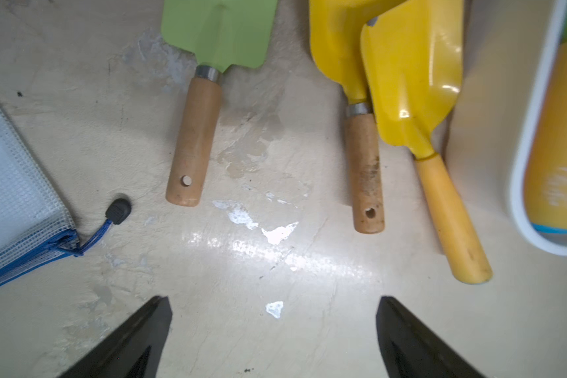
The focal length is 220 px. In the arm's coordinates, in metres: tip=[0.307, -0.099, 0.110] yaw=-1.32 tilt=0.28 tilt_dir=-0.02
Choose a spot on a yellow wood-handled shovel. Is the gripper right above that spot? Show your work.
Yellow wood-handled shovel: at (364, 162)
Spot straight below the gripper: (266, 224)
Error right in the picture ≈ 0.067 m
Error up in the picture ≈ 0.051 m
Picture right, in the arm's axes = (cos(yaw), sin(yaw)) = (cos(-1.32), sin(-1.32)) = (0.248, -0.969)
Picture up, in the arm's axes = (-sin(yaw), cos(yaw)) = (0.969, 0.248)
Move = error right * picture right + error up * picture up = 0.067 * (0.248, -0.969) + 0.051 * (0.969, 0.248) = (0.066, -0.052) m
New position = tip + move = (0.307, -0.099) + (0.066, -0.052) = (0.373, -0.151) m
Length of the move = sqrt(0.066^2 + (-0.052)^2) = 0.084 m
Lined up (within 0.02 m)? 0.084 >= 0.02, so no
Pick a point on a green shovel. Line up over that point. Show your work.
Green shovel: at (196, 137)
Spot straight below the gripper: (266, 224)
Error right in the picture ≈ -0.044 m
Error up in the picture ≈ 0.066 m
Picture right, in the arm's axes = (cos(yaw), sin(yaw)) = (cos(-1.32), sin(-1.32)) = (0.248, -0.969)
Picture up, in the arm's axes = (-sin(yaw), cos(yaw)) = (0.969, 0.248)
Move = error right * picture right + error up * picture up = -0.044 * (0.248, -0.969) + 0.066 * (0.969, 0.248) = (0.053, 0.059) m
New position = tip + move = (0.307, -0.099) + (0.053, 0.059) = (0.360, -0.040) m
Length of the move = sqrt(0.053^2 + 0.059^2) = 0.079 m
Lined up to begin with (within 0.02 m)? 0.079 >= 0.02, so no
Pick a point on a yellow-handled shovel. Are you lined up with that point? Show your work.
Yellow-handled shovel: at (417, 93)
Spot straight below the gripper: (266, 224)
Error right in the picture ≈ 0.112 m
Error up in the picture ≈ 0.096 m
Picture right, in the arm's axes = (cos(yaw), sin(yaw)) = (cos(-1.32), sin(-1.32)) = (0.248, -0.969)
Picture up, in the arm's axes = (-sin(yaw), cos(yaw)) = (0.969, 0.248)
Move = error right * picture right + error up * picture up = 0.112 * (0.248, -0.969) + 0.096 * (0.969, 0.248) = (0.121, -0.085) m
New position = tip + move = (0.307, -0.099) + (0.121, -0.085) = (0.428, -0.184) m
Length of the move = sqrt(0.121^2 + (-0.085)^2) = 0.148 m
Lined up (within 0.02 m)? 0.148 >= 0.02, so no
